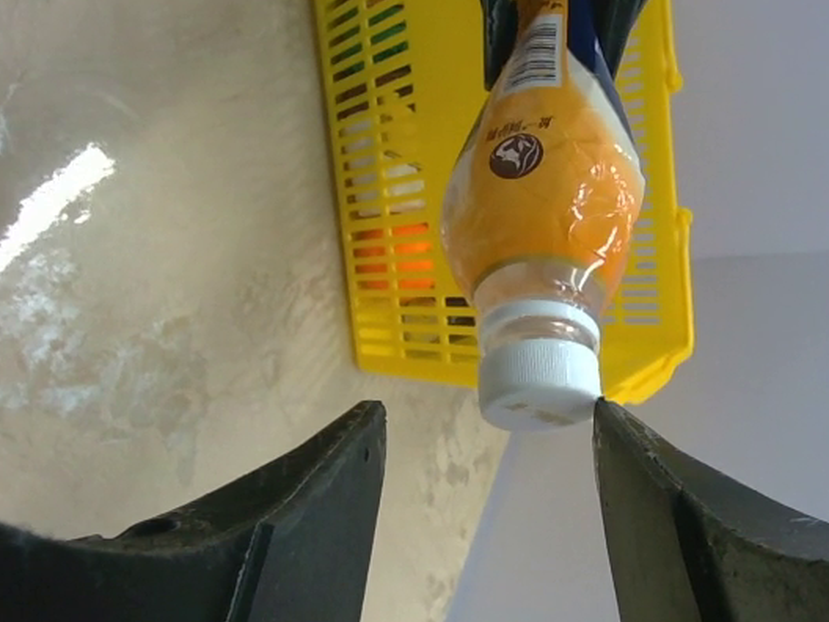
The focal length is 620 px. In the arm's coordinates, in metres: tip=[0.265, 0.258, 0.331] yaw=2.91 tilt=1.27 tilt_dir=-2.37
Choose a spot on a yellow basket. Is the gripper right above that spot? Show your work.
Yellow basket: pixel (398, 16)
Going straight down, the gripper lands at: (487, 415)
Offset right in the picture: about 0.229 m (as if seen from straight overhead; perspective puts the point's pixel left of the landing spot)
Offset up in the picture: about 0.285 m
Picture right, in the arm's axes = (cos(yaw), sin(yaw)) = (cos(2.91), sin(2.91)) = (-0.973, 0.230)
Picture up, in the arm's axes = (-sin(yaw), cos(yaw)) = (-0.230, -0.973)
Move = offset right * picture right + offset up * picture up = 0.229 * (-0.973, 0.230) + 0.285 * (-0.230, -0.973) = (-0.288, -0.225) m
New position = tip + move = (0.265, 0.258) + (-0.288, -0.225) = (-0.023, 0.033) m
Distance to move = sqrt((-0.288)^2 + (-0.225)^2) = 0.365 m
Lined up (within 0.02 m)? 0.365 >= 0.02, so no
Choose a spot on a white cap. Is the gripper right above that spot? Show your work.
White cap: pixel (537, 385)
Going straight down, the gripper lands at: (487, 415)
Offset right in the picture: about -0.004 m
Offset up in the picture: about 0.007 m
Picture right, in the arm's axes = (cos(yaw), sin(yaw)) = (cos(2.91), sin(2.91)) = (-0.973, 0.230)
Picture up, in the arm's axes = (-sin(yaw), cos(yaw)) = (-0.230, -0.973)
Move = offset right * picture right + offset up * picture up = -0.004 * (-0.973, 0.230) + 0.007 * (-0.230, -0.973) = (0.002, -0.008) m
New position = tip + move = (0.265, 0.258) + (0.002, -0.008) = (0.267, 0.250) m
Distance to move = sqrt(0.002^2 + (-0.008)^2) = 0.008 m
Lined up (within 0.02 m)? 0.008 < 0.02, so yes
